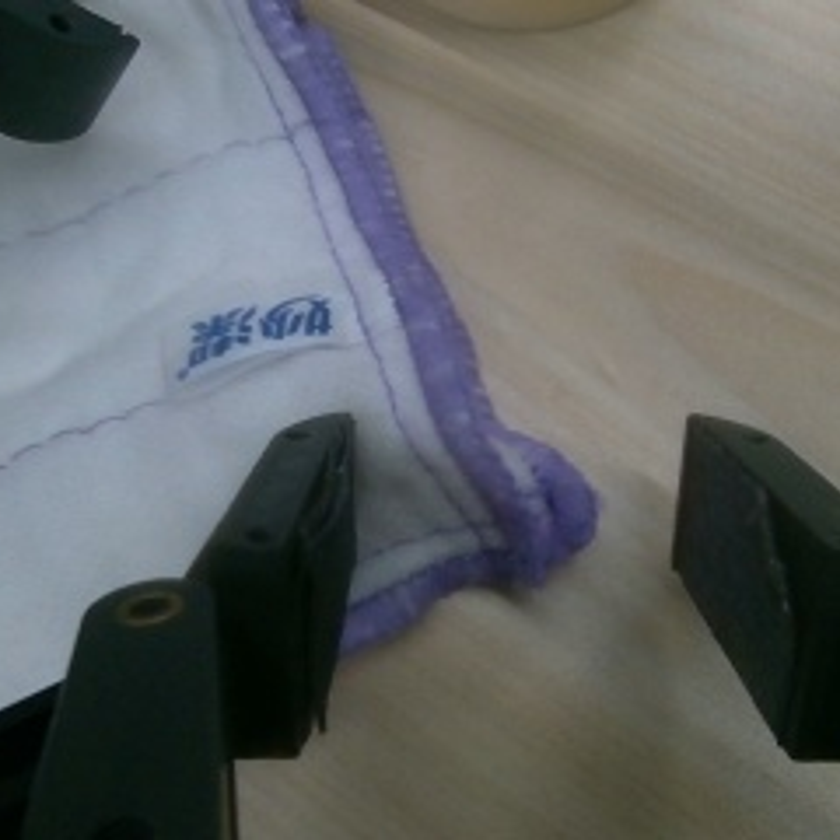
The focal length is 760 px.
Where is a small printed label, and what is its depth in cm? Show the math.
Position in the image: (306, 323)
Edges: (170, 354), (347, 312)
Apparent span = sqrt((347 - 170)**2 + (354 - 312)**2) = 182 px
True span ~ 3.0 cm
Depth = focal length * true span / apparent span = 760 * 3.0 / 182 = 12.5 cm
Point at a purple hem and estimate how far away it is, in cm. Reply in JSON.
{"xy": [547, 533], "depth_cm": 11.1}
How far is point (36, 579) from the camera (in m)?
0.098
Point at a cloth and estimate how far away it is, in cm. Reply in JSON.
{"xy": [29, 327], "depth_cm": 12.9}
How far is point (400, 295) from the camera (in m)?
0.119
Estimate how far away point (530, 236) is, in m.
0.134
